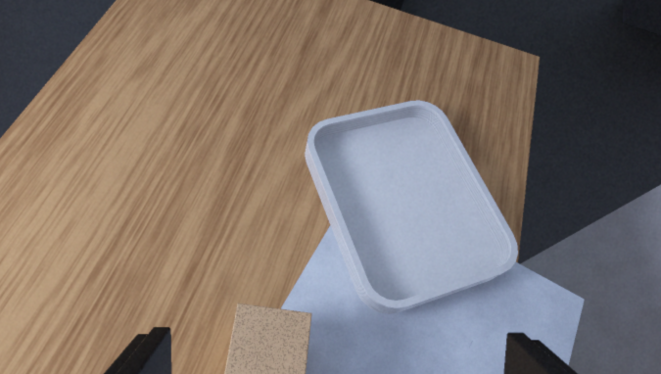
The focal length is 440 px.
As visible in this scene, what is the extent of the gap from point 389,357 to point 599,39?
165.0cm

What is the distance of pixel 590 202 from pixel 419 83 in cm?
95.8

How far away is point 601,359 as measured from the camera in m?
0.74

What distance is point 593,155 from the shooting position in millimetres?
1341

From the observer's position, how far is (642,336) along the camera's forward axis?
26.56 inches

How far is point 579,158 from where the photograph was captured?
132.7cm

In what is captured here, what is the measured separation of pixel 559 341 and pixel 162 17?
0.56 meters

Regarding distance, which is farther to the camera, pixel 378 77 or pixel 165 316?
pixel 378 77

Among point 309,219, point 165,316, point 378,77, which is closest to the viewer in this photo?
point 165,316

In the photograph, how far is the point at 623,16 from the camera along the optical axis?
1.67m

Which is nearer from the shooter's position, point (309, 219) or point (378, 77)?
point (309, 219)

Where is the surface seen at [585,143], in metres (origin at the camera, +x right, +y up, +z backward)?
(0.768, 0.131, -1.357)

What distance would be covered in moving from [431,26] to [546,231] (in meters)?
0.81

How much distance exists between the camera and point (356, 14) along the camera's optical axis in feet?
1.92

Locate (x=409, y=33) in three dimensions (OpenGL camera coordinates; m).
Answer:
(0.104, 0.202, -0.584)

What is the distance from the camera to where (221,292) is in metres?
0.39

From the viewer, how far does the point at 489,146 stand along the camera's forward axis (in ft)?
1.69
